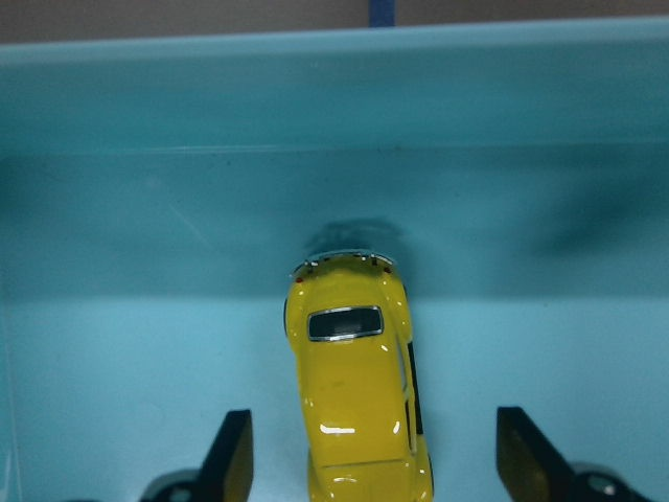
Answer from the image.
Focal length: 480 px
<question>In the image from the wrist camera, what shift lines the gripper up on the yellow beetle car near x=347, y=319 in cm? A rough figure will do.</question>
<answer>1 centimetre left, 3 centimetres up</answer>
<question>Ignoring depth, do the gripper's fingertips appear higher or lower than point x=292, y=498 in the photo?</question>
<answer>higher</answer>
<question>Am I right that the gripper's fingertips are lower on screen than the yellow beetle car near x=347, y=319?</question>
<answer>yes</answer>
